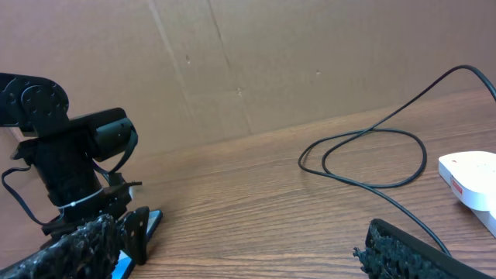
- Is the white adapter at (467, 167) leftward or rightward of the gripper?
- Easy: right.
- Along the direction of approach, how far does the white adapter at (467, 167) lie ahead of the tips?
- Roughly 176 millimetres.
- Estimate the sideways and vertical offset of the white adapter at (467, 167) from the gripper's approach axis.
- Shift 253 millimetres to the right and 78 millimetres down.
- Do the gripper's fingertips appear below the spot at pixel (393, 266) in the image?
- No.
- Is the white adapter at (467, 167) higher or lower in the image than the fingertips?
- In the image, the white adapter at (467, 167) appears higher than the fingertips.
